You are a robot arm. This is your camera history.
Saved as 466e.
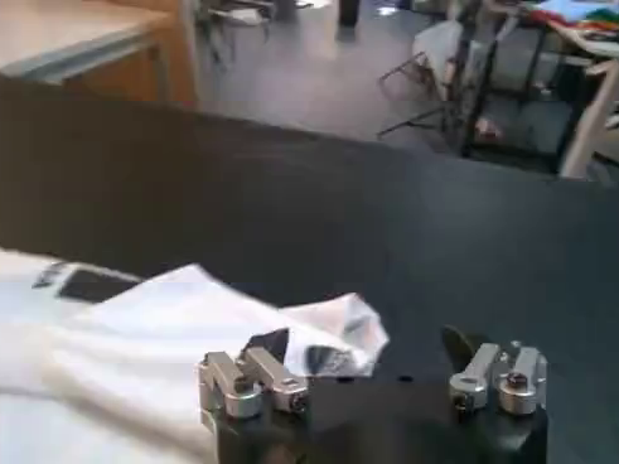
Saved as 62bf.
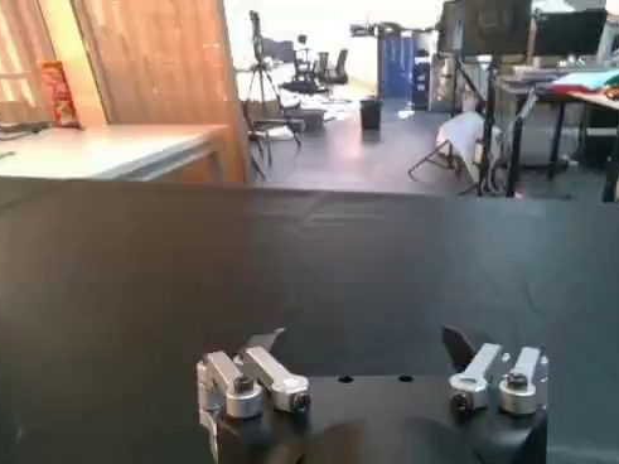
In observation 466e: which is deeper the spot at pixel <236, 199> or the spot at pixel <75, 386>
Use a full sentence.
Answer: Given the spot at pixel <236, 199> and the spot at pixel <75, 386>, the farther one from the lens is the spot at pixel <236, 199>.
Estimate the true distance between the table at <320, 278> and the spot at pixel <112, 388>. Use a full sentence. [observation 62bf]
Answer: A straight line from the table at <320, 278> to the spot at pixel <112, 388> would be 0.202 m long.
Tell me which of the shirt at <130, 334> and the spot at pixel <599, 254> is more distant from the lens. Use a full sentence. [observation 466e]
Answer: From the camera's viewpoint, the farther of the shirt at <130, 334> and the spot at pixel <599, 254> is the spot at pixel <599, 254>.
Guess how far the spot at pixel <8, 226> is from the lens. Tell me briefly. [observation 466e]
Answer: The spot at pixel <8, 226> sits 0.429 m from the camera.
